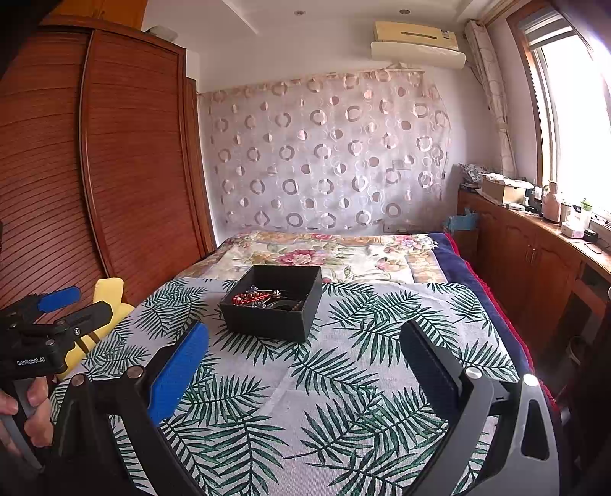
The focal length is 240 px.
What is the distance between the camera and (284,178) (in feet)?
6.915

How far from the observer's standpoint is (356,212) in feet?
6.963

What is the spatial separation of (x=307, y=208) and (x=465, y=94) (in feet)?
6.537

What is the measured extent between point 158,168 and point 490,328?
1407 millimetres

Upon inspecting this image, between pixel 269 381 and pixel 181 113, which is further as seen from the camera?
pixel 181 113

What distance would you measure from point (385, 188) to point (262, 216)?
122.2 cm

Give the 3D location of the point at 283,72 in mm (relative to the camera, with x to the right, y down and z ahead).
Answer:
(-203, -1733, 1683)

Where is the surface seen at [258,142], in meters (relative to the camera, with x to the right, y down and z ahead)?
(-0.435, -1.088, 2.000)

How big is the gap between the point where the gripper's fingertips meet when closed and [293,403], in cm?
15.9

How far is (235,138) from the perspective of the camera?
201.0 centimetres

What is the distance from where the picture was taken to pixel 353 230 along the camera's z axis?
2.200 m

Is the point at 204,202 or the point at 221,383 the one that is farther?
the point at 204,202

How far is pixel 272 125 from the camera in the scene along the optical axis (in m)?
1.911

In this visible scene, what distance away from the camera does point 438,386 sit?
2.58 inches

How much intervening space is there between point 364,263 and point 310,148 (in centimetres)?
131.3

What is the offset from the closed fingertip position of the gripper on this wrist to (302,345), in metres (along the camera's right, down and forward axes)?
(-0.005, 0.085, 0.183)

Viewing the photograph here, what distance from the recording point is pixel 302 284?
40.9 centimetres

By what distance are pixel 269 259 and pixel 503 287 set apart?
5.102ft

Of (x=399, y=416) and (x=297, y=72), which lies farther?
(x=297, y=72)

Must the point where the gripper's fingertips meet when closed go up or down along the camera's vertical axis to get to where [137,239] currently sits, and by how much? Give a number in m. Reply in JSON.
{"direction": "up", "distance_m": 0.123}

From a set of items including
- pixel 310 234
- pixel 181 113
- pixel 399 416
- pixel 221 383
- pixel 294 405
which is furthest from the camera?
pixel 310 234

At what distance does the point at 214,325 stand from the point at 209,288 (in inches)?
5.51

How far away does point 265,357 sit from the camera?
0.295 m

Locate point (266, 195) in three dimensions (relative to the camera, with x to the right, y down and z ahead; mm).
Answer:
(-373, -604, 2204)

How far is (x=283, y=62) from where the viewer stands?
1.638m

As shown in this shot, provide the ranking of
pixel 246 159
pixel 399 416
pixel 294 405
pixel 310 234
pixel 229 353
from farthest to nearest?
1. pixel 246 159
2. pixel 310 234
3. pixel 229 353
4. pixel 294 405
5. pixel 399 416

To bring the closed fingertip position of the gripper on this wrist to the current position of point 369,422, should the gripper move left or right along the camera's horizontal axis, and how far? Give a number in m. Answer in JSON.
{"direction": "right", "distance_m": 0.065}
